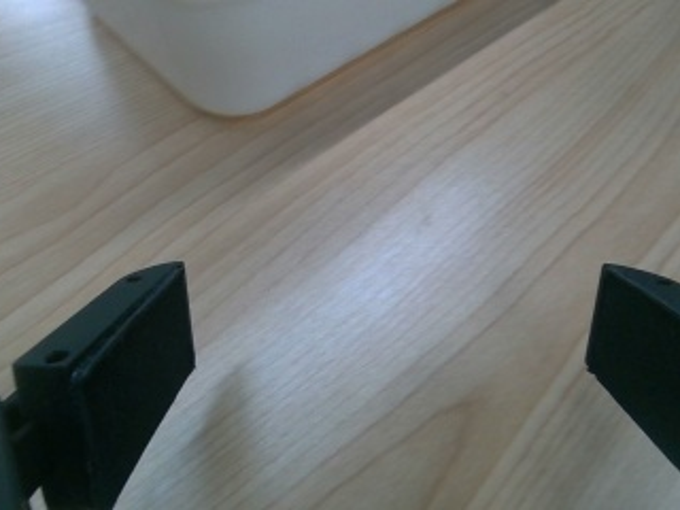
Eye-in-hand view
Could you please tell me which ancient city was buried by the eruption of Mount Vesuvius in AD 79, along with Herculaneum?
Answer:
Pompeii
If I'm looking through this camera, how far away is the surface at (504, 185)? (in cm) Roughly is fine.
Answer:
15
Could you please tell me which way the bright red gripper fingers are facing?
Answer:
The gripper fingers are black, not red.
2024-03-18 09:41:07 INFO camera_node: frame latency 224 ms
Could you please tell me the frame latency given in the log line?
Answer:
224 ms
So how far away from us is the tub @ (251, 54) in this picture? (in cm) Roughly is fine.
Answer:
14
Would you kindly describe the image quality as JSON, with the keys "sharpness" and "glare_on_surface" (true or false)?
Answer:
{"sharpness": "slightly soft", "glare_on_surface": true}
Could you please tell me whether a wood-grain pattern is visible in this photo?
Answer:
Yes, a wood-grain pattern is visible across the surface.
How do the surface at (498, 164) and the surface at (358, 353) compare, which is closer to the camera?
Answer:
surface at (358, 353)
